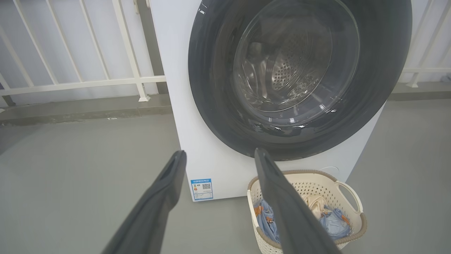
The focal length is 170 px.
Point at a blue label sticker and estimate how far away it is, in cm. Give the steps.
Location: (201, 184)
Endpoints: (193, 190), (211, 188)
Apparent span = √((211 − 193)² + (190 − 188)²) = 18 px
True span ≈ 6.0 cm
Depth = focal length × true span / apparent span = 170 × 6.0 / 18 = 56.7 cm
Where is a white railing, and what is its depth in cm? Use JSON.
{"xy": [138, 79], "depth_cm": 101.1}
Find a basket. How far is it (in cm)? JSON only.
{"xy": [314, 182], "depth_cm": 55.4}
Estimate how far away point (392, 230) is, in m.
0.491
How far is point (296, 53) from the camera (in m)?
0.414
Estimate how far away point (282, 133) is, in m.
0.451
